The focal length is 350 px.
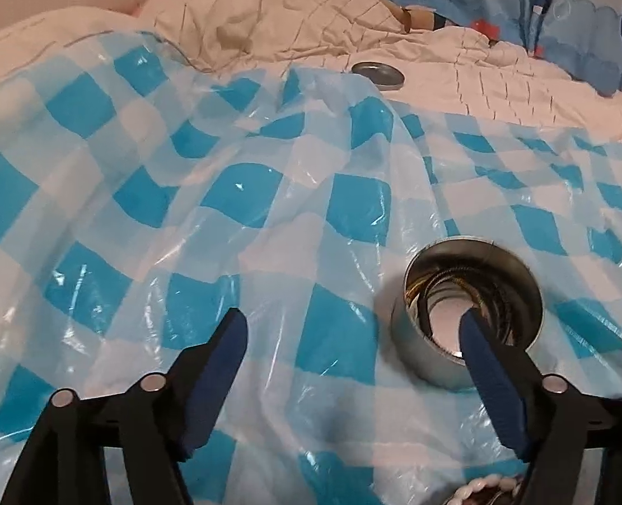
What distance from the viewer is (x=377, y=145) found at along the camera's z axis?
1.004 ft

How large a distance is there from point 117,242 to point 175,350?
4.26 inches

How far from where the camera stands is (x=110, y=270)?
0.233 m

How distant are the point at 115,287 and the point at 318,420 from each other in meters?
0.170

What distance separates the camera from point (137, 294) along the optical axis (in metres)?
0.219

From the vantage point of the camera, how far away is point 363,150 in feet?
1.034

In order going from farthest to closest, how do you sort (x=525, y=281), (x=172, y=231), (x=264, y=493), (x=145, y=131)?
(x=145, y=131)
(x=172, y=231)
(x=525, y=281)
(x=264, y=493)

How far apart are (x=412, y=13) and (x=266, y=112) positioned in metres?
0.683

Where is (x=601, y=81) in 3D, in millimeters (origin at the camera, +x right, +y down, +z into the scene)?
(824, -481, 633)

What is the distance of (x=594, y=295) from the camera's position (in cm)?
21.5

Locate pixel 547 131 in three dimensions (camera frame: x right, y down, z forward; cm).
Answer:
(39.6, -19.9, 45.4)

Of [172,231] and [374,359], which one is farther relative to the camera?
[172,231]

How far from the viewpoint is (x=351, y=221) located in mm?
269

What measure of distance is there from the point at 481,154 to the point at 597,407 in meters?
0.423

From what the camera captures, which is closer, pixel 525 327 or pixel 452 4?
pixel 525 327

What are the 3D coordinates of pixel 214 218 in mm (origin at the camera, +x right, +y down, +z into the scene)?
(-75, -25, 259)

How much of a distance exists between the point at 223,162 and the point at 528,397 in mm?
301

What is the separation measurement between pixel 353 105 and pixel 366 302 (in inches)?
8.48

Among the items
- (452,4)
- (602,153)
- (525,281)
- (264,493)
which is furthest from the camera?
(452,4)

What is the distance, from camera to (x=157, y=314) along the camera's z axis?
0.214 metres

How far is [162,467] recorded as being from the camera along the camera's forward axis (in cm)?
5.3

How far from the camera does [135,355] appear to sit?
201 millimetres

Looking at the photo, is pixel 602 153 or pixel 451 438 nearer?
pixel 451 438
